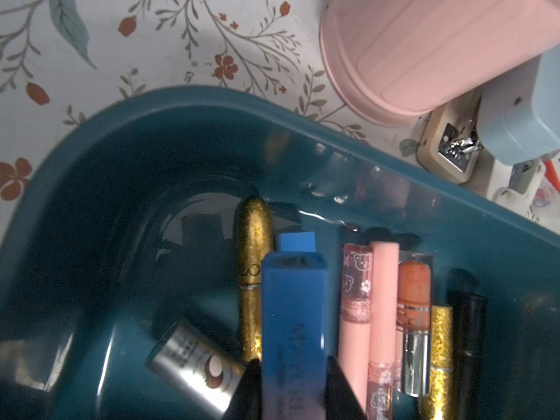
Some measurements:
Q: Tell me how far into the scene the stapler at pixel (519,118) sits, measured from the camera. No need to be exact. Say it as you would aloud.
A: Thirteen centimetres
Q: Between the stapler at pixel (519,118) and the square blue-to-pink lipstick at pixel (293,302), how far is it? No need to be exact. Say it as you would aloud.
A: Fourteen centimetres
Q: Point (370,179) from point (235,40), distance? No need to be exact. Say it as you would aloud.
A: Eleven centimetres
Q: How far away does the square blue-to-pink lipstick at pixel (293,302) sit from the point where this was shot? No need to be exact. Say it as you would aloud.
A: Seven centimetres
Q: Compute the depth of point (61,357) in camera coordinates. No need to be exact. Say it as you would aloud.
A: Nine centimetres
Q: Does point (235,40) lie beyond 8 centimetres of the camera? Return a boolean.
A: True
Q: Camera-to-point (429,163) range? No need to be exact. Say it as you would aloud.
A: Seventeen centimetres
